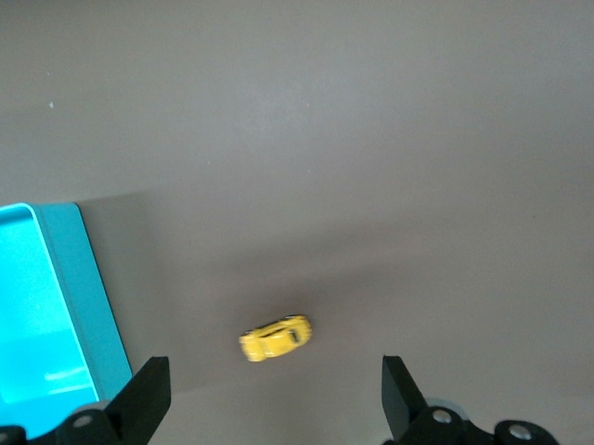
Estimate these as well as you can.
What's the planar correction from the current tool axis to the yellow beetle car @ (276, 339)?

left by 2.5 cm, then down by 13.7 cm

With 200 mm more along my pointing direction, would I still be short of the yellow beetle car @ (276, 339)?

yes

